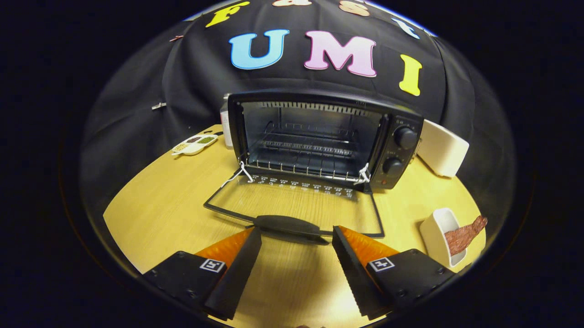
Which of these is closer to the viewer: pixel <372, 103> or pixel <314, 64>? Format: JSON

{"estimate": "pixel <372, 103>"}

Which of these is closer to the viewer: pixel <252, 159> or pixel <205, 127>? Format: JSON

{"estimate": "pixel <252, 159>"}

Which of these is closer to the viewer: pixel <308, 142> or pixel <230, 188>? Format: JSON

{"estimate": "pixel <230, 188>"}

